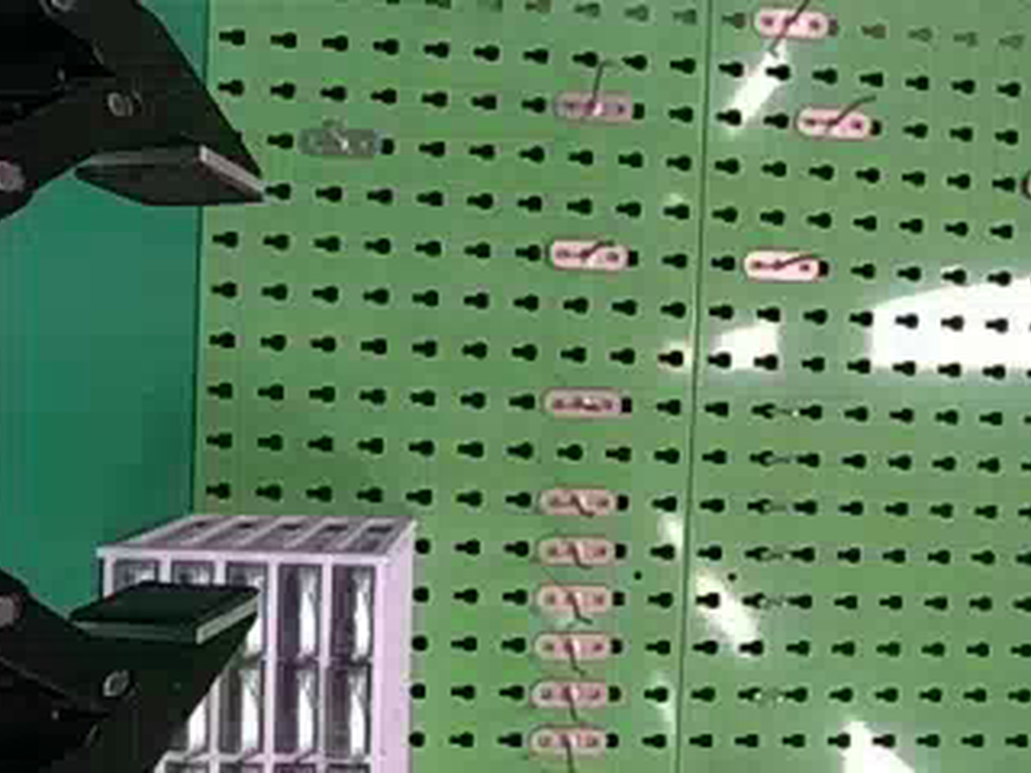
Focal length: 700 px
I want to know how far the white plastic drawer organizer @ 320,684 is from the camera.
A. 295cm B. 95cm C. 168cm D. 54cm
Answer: D. 54cm
